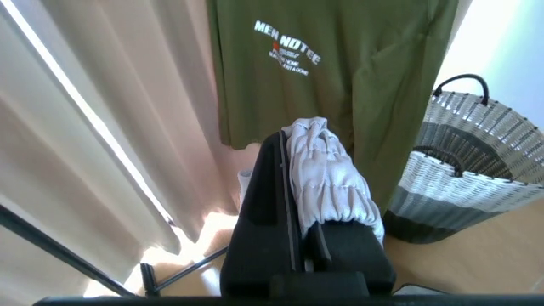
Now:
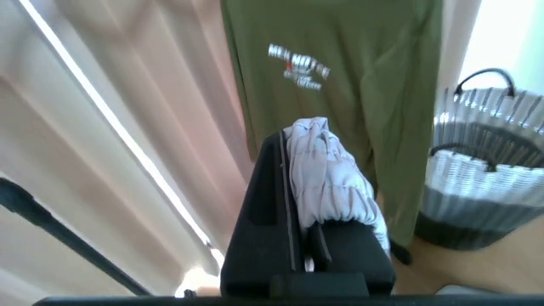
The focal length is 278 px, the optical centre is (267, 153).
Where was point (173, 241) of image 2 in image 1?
[132, 218]
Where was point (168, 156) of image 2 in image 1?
[132, 129]
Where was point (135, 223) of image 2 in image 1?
[90, 197]
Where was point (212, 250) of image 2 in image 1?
[174, 228]
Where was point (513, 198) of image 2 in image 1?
[470, 202]
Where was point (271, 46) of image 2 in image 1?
[258, 23]
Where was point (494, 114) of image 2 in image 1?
[465, 119]
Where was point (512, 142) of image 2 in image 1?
[476, 147]
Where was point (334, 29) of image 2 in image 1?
[334, 13]
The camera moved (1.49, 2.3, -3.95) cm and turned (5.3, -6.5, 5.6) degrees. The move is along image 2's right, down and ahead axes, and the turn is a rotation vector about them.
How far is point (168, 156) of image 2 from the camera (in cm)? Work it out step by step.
Same point in image 1: (132, 129)
Lens distortion: small
Corrected for the turn = (132, 129) rotated by (-5.3, 6.5, -5.6) degrees = (169, 166)
Disparity in y = 166 - 156 = 10 px
Pixels from centre = 166 - 153 = 13 px
Depth = (focal length × move down - pixels from centre × move ahead) / disparity = (278 × 2.3 - 13 × (-3.95)) / 10 = (639.4 - (-51.35)) / 10 = 690.75 / 10 = 69.1 cm
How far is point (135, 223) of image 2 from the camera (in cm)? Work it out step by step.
Same point in image 1: (90, 197)
Lens distortion: small
Corrected for the turn = (90, 197) rotated by (-5.3, 6.5, -5.6) degrees = (134, 235)
Disparity in y = 235 - 223 = 12 px
Pixels from centre = 235 - 153 = 82 px
Depth = (focal length × move down - pixels from centre × move ahead) / disparity = (278 × 2.3 - 82 × (-3.95)) / 12 = (639.4 - (-323.9)) / 12 = 963.3 / 12 = 80.3 cm
